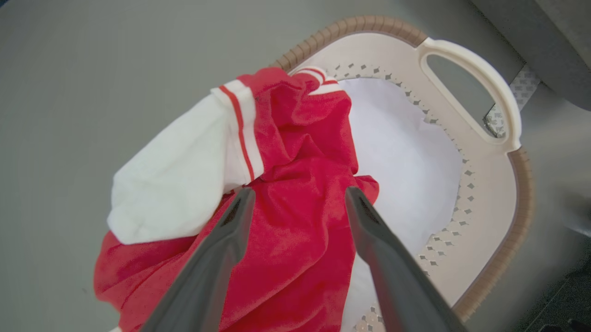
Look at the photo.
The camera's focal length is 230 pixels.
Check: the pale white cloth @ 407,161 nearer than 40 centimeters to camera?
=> yes
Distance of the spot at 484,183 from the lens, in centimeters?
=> 20.6 centimeters
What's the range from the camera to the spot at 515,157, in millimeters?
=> 177 millimeters
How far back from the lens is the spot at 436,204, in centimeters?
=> 24.9 centimeters
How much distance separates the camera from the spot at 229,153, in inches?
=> 6.0 inches
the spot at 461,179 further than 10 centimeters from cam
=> yes
